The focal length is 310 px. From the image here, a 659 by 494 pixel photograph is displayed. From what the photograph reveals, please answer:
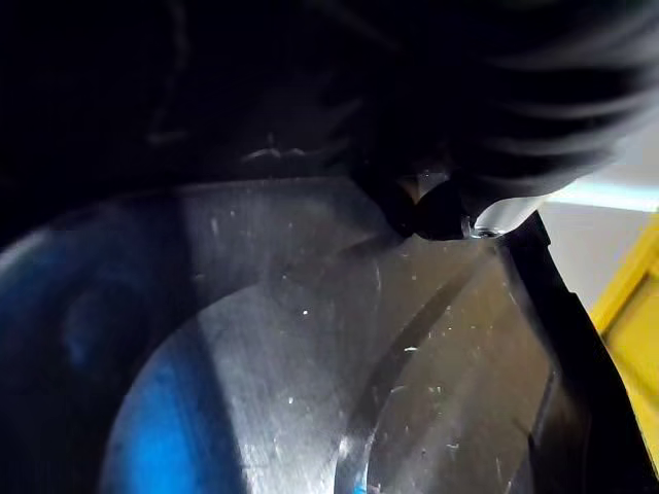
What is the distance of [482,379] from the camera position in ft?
0.407

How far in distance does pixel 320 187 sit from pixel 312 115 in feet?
0.101

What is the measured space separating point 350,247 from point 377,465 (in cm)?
6.7

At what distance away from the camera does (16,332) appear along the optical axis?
65mm

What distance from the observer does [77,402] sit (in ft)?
0.201

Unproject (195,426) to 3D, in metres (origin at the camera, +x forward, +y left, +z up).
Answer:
(0.070, 0.032, -0.038)

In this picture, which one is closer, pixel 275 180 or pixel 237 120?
pixel 237 120

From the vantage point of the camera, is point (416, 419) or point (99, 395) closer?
point (99, 395)

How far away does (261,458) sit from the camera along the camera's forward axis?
7.9 centimetres

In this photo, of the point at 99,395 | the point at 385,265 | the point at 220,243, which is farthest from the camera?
the point at 385,265

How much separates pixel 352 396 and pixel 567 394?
120 millimetres

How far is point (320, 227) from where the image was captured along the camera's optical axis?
104 mm

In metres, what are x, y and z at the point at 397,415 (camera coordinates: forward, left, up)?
(0.099, -0.019, -0.050)

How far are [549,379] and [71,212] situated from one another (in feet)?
0.628

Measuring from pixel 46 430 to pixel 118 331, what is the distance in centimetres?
2.0

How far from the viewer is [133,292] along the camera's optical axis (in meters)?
0.072

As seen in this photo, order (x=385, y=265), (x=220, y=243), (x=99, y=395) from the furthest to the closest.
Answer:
(x=385, y=265), (x=220, y=243), (x=99, y=395)

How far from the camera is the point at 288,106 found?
7.7cm

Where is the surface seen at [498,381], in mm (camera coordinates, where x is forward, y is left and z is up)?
(129, -67, -51)

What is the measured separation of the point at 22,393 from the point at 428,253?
124 millimetres

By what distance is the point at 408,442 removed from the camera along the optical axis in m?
0.098

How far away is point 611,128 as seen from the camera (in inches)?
2.50

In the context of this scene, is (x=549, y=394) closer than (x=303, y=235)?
No
